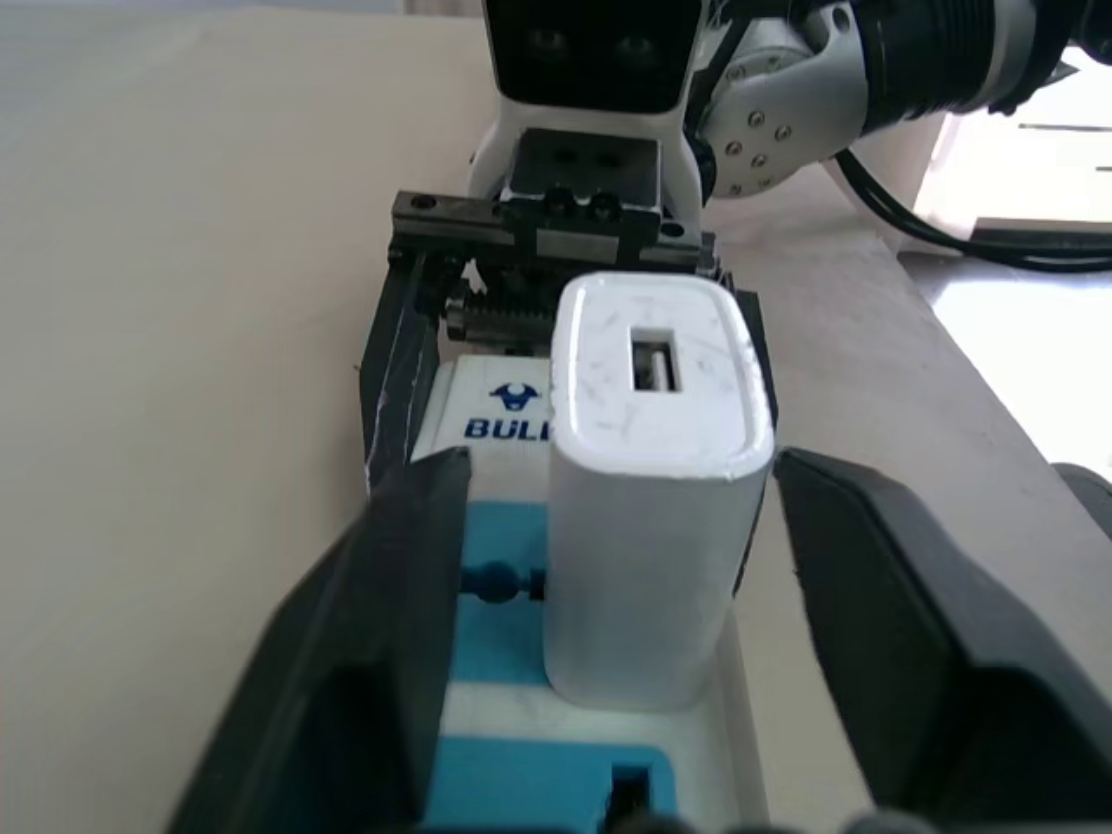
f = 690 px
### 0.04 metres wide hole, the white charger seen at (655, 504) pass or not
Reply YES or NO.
YES

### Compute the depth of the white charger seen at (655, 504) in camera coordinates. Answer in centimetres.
~7.9 centimetres

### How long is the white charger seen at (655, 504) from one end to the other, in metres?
~0.068 metres

